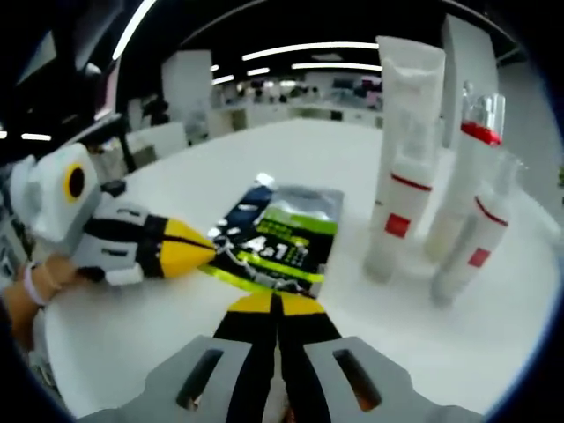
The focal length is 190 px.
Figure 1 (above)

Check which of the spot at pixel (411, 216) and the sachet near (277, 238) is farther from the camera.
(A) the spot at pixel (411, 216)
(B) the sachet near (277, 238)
B
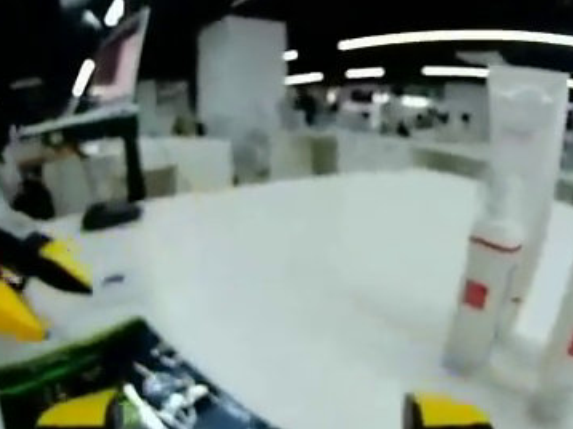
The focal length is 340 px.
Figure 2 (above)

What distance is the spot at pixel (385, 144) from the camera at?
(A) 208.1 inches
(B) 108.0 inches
B
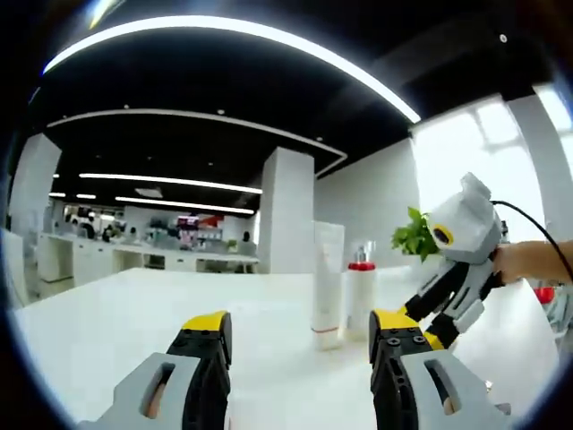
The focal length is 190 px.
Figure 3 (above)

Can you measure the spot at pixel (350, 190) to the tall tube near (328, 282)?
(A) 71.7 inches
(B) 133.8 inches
B
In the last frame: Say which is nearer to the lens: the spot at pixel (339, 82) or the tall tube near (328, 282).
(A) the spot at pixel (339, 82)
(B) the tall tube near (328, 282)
B
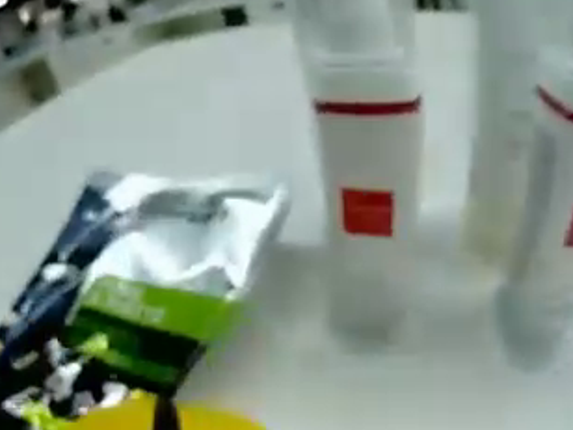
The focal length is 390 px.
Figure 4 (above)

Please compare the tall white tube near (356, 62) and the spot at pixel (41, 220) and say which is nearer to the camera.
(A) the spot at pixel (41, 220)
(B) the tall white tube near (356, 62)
B
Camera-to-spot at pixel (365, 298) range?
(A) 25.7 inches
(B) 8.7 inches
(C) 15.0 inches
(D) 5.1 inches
D
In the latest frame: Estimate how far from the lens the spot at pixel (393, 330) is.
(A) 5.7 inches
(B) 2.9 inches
A
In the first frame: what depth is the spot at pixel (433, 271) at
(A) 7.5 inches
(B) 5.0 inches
B
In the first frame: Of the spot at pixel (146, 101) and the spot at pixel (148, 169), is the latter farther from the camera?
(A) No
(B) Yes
A
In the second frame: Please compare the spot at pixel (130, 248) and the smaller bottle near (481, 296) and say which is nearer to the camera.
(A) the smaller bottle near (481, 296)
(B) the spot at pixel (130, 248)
A
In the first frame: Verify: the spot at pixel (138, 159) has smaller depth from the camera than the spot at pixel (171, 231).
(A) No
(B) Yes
A
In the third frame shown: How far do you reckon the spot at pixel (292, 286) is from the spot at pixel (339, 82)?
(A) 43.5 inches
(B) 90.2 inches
B
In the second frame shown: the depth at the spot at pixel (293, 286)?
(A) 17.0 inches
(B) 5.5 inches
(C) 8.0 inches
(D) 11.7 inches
D
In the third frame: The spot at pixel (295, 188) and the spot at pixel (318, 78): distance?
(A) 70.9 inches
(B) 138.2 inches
A
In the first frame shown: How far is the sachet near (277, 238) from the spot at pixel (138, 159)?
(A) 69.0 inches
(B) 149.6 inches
A
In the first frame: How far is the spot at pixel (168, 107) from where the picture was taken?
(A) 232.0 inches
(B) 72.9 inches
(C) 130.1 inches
C
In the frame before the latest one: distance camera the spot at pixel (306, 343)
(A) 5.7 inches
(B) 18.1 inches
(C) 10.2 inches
C
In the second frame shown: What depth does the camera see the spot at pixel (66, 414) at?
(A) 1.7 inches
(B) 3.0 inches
B
